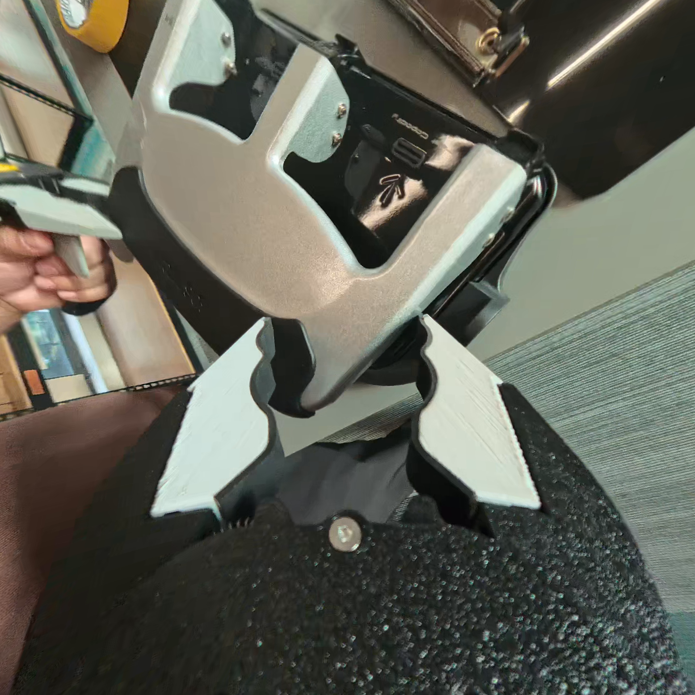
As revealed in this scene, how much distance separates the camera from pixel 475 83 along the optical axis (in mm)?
165

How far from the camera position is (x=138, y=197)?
7.38 inches

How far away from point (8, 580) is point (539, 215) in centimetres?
37.9

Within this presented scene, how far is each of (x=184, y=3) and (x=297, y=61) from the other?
0.304 ft

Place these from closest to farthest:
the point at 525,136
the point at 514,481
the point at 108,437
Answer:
the point at 514,481
the point at 525,136
the point at 108,437

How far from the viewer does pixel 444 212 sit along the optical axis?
0.396 ft

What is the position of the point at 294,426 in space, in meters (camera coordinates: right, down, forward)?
(-0.049, 0.072, 0.265)

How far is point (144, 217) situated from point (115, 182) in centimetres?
4.6

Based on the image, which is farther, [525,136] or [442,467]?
[525,136]

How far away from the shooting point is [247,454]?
7.0 cm

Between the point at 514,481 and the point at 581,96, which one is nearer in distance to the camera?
the point at 514,481

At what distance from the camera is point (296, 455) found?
36.6cm

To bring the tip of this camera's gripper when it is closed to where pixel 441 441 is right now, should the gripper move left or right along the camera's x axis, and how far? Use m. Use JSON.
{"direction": "right", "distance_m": 0.024}

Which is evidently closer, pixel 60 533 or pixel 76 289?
pixel 60 533

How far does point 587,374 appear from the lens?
793 mm

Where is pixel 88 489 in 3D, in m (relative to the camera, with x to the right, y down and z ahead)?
(-0.205, 0.113, 0.231)

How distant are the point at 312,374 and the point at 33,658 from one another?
0.377 ft

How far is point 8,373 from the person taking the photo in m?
0.99

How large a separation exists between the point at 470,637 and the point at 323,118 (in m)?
0.20

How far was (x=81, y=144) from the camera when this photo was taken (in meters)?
1.80

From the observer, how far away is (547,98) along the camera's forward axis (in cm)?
15.4

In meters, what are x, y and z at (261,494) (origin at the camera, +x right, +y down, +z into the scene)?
(-0.020, 0.035, 0.070)

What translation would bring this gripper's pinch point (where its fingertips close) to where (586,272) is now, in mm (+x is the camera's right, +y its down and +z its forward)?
(128, -26, 3)

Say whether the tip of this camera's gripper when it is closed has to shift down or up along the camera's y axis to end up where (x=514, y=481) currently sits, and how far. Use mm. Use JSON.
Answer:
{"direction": "down", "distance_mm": 44}

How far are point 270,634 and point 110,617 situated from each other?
0.085 feet

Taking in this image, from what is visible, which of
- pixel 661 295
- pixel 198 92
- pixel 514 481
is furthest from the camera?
pixel 661 295

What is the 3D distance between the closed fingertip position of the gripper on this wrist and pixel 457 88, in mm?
157
